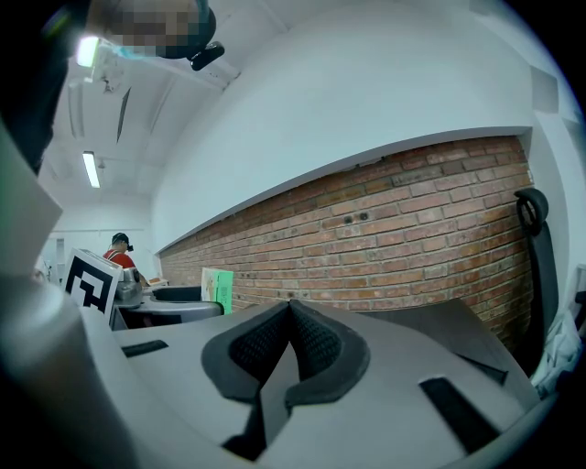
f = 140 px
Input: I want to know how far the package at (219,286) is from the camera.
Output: Close to 150 millimeters.
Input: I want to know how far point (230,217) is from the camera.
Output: Close to 1058 millimeters.
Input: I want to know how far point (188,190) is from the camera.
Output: Close to 1225 millimeters.
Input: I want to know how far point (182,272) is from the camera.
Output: Close to 1712 millimeters.
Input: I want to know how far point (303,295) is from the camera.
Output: Close to 726 millimeters.
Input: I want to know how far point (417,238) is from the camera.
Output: Close to 455 millimeters.
